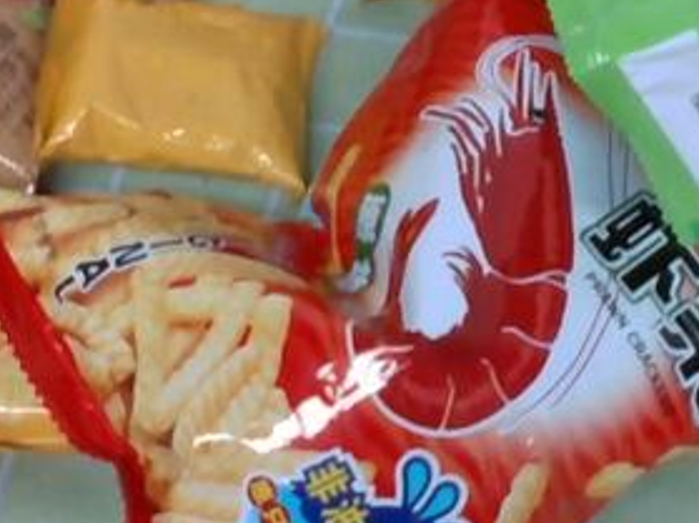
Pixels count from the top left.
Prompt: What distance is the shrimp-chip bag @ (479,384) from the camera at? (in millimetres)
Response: 348 millimetres

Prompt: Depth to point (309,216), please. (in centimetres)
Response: 44.6 centimetres

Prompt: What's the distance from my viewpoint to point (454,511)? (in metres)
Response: 0.349 metres

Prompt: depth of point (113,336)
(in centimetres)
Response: 35.4 centimetres

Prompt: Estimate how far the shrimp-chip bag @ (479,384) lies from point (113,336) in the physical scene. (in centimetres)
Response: 8.6 centimetres

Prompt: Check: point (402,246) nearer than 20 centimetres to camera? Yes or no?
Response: no

